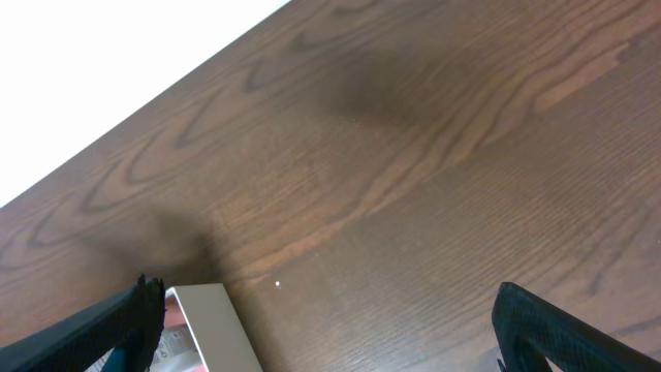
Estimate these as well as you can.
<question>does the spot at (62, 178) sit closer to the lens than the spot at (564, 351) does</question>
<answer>no</answer>
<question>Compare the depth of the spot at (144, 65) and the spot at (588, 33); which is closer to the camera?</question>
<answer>the spot at (588, 33)</answer>
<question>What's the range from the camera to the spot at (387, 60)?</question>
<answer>approx. 44.7 cm</answer>
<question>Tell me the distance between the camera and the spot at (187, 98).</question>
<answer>approx. 53.1 cm</answer>
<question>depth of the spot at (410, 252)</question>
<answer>approx. 38.0 cm</answer>
